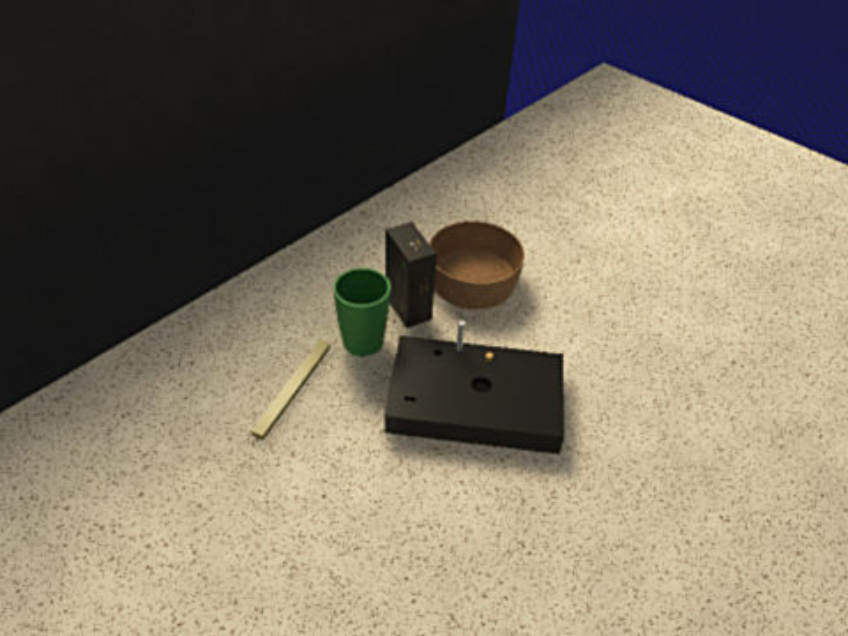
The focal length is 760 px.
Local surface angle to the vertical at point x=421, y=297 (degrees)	0 degrees
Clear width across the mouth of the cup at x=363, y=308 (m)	0.053 m
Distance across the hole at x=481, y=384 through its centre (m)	0.021 m
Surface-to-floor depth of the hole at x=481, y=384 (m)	0.009 m
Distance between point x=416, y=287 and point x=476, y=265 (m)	0.132 m
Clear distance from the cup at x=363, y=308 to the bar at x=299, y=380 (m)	0.012 m
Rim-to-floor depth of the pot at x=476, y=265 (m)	0.038 m
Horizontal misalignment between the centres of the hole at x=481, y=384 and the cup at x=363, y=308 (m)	0.145 m
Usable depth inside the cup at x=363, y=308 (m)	0.077 m
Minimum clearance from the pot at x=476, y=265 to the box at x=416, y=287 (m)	0.019 m
